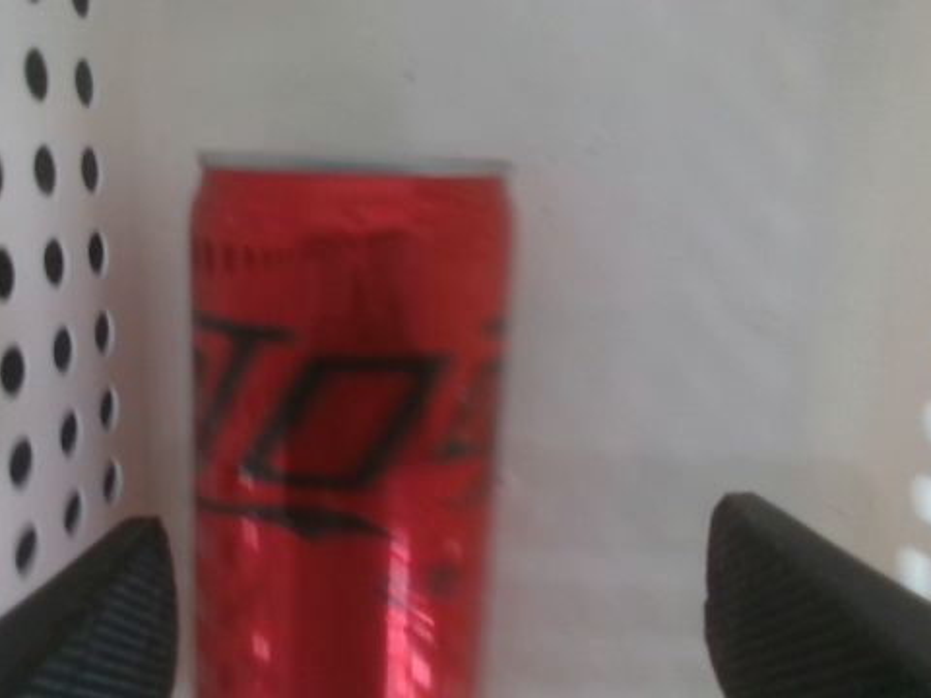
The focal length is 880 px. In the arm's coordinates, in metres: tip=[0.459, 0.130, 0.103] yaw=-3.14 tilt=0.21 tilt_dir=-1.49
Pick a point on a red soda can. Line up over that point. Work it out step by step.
Red soda can: at (352, 419)
Where the gripper would land: (446, 486)
Error right in the picture ≈ -0.016 m
Error up in the picture ≈ 0.015 m
Picture right, in the arm's axes = (cos(yaw), sin(yaw)) = (cos(-3.14), sin(-3.14)) = (-1.000, -0.002)
Picture up, in the arm's axes = (-sin(yaw), cos(yaw)) = (0.002, -1.000)
Move = error right * picture right + error up * picture up = -0.016 * (-1.000, -0.002) + 0.015 * (0.002, -1.000) = (0.016, -0.015) m
Goal = tip + move = (0.459, 0.130) + (0.016, -0.015) = (0.475, 0.115) m
Length of the move = sqrt(0.016^2 + (-0.015)^2) = 0.022 m
Already lined up (within 0.02 m)? 0.022 >= 0.02, so no
